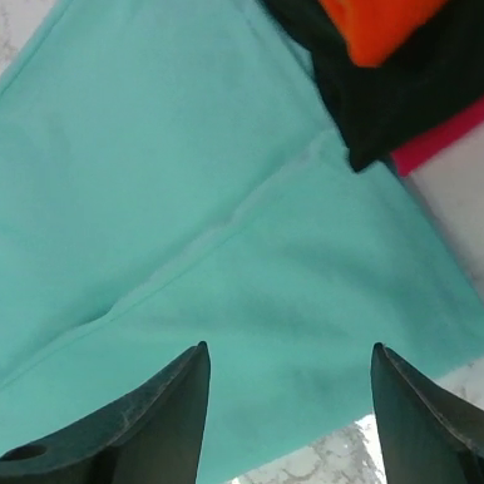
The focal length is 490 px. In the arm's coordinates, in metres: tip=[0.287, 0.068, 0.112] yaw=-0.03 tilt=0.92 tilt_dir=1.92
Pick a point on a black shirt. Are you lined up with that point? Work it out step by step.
Black shirt: pixel (459, 63)
Going straight down, the gripper lands at: (377, 325)
Gap right in the picture ≈ 0.044 m
Gap up in the picture ≈ 0.099 m
Picture right, in the arm's axes = (cos(yaw), sin(yaw)) = (cos(-0.03), sin(-0.03)) = (1.000, -0.030)
Picture up, in the arm's axes = (-sin(yaw), cos(yaw)) = (0.030, 1.000)
Move = gap right · picture right + gap up · picture up = 0.044 · (1.000, -0.030) + 0.099 · (0.030, 1.000) = (0.047, 0.098) m
Target = tip + move = (0.287, 0.068) + (0.047, 0.098) = (0.334, 0.166) m
Length of the move = √(0.047² + 0.098²) = 0.109 m
Lined up (within 0.02 m)? 0.109 ≥ 0.02, so no
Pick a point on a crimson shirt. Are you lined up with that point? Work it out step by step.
Crimson shirt: pixel (463, 126)
Going straight down, the gripper lands at: (377, 325)
Gap right in the picture ≈ 0.041 m
Gap up in the picture ≈ 0.085 m
Picture right, in the arm's axes = (cos(yaw), sin(yaw)) = (cos(-0.03), sin(-0.03)) = (1.000, -0.030)
Picture up, in the arm's axes = (-sin(yaw), cos(yaw)) = (0.030, 1.000)
Move = gap right · picture right + gap up · picture up = 0.041 · (1.000, -0.030) + 0.085 · (0.030, 1.000) = (0.044, 0.084) m
Target = tip + move = (0.287, 0.068) + (0.044, 0.084) = (0.331, 0.152) m
Length of the move = √(0.044² + 0.084²) = 0.095 m
Lined up (within 0.02 m)? 0.095 ≥ 0.02, so no
